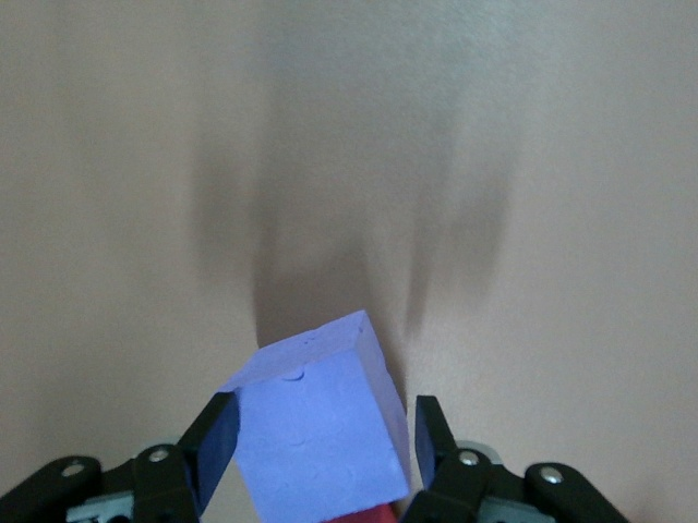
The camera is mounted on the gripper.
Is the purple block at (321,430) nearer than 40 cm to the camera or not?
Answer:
yes
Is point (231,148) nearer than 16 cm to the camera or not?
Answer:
no
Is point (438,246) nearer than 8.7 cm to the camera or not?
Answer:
no
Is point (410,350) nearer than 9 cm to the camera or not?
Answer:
no
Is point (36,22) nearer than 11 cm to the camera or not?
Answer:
no
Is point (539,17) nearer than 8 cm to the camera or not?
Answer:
no
